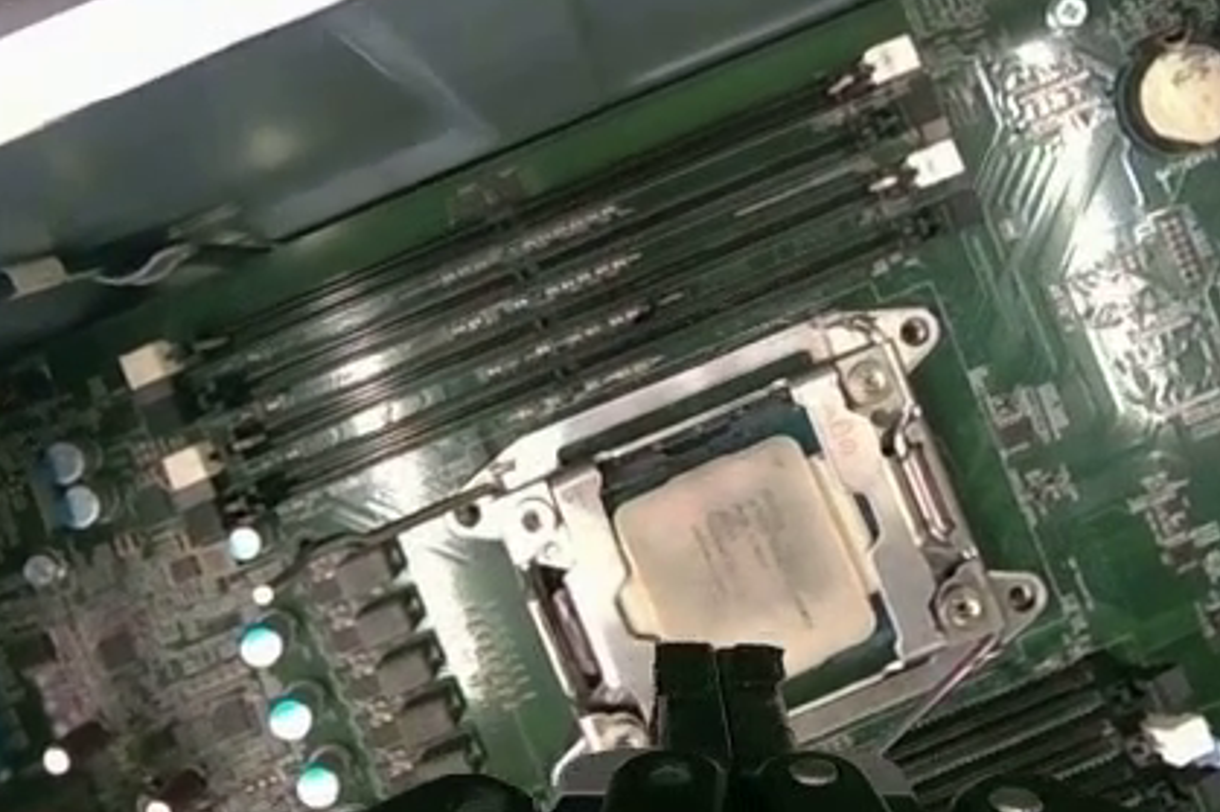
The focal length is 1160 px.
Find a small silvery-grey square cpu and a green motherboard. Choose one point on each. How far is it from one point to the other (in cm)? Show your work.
Small silvery-grey square cpu: pixel (738, 545), depth ≈ 21.7 cm
Green motherboard: pixel (1174, 301), depth ≈ 22.6 cm
Difference in the image plane ≈ 9.8 cm
Depth difference = 22.6 - 21.7 = 0.9 cm
Straight-line distance = √(difference in the image plane² + depth difference²) = √(9.8² + 0.9²) = 9.8 cm
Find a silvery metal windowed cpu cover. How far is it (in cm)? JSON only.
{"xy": [918, 464], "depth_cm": 21.9}
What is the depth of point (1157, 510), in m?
0.23
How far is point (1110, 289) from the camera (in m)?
0.23
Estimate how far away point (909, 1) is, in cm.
22.7
